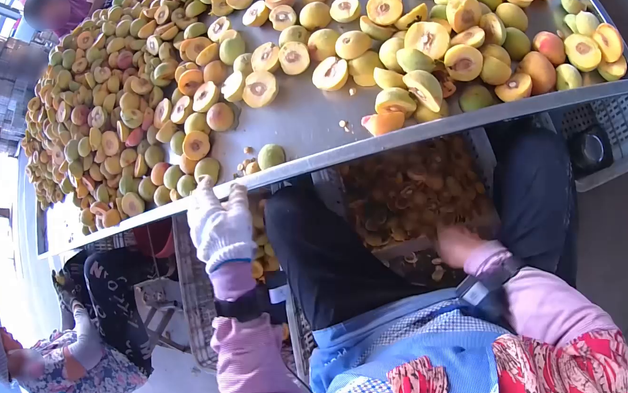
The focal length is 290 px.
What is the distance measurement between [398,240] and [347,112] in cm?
29.7

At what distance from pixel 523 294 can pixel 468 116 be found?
23.8 centimetres

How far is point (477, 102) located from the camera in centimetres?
34.9

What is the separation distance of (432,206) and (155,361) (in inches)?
58.17

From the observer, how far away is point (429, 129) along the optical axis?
1.162ft

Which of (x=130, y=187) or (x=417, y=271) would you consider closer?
(x=130, y=187)

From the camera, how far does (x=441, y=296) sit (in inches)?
13.41

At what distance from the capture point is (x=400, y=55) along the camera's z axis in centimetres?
36.4

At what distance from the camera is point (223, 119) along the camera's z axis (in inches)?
20.80

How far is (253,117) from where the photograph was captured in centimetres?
53.1

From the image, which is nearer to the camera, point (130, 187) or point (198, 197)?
point (198, 197)

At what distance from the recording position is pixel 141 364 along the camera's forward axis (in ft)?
2.501

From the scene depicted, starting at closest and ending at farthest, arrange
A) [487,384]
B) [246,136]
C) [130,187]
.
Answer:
1. [487,384]
2. [246,136]
3. [130,187]

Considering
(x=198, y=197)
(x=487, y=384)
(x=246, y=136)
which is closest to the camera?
(x=487, y=384)

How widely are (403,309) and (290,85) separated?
0.427 meters

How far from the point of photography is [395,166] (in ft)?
2.102

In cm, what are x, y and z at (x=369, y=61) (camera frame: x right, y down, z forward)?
(8.5, -21.2, 41.6)

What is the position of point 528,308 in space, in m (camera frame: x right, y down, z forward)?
(0.261, 0.137, 0.263)

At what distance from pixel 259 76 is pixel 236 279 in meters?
0.355

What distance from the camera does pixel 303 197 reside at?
50.9 centimetres

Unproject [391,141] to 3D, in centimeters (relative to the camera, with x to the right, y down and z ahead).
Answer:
(10.2, -7.3, 37.2)

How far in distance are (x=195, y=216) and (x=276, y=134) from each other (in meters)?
0.209
